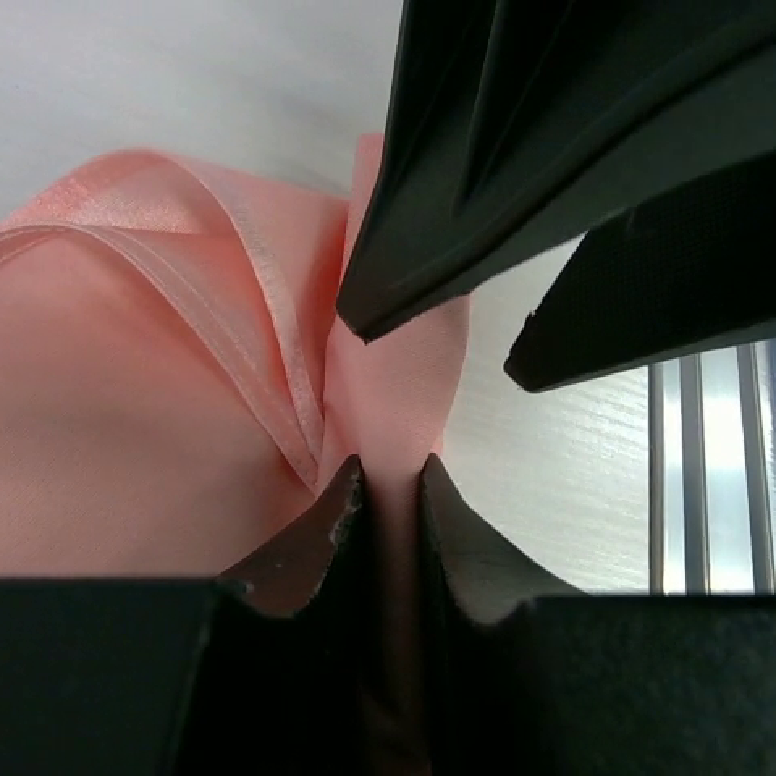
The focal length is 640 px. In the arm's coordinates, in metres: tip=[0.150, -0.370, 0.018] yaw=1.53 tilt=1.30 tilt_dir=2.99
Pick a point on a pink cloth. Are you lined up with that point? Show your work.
Pink cloth: at (128, 383)
Going straight down, the gripper lands at: (386, 469)
Gap right in the image ≈ -0.060 m
Gap up in the image ≈ 0.019 m
Image right, in the arm's axes = (cos(yaw), sin(yaw)) = (cos(1.53), sin(1.53)) = (0.041, 0.999)
Image up, in the arm's axes = (-sin(yaw), cos(yaw)) = (-0.999, 0.041)
Move = gap right × image right + gap up × image up = -0.060 × (0.041, 0.999) + 0.019 × (-0.999, 0.041) = (-0.021, -0.059) m
New position = tip + move = (0.150, -0.370) + (-0.021, -0.059) = (0.129, -0.429) m
Distance to move = √((-0.021)² + (-0.059)²) = 0.063 m
Lined up (within 0.02 m)? 0.063 ≥ 0.02, so no
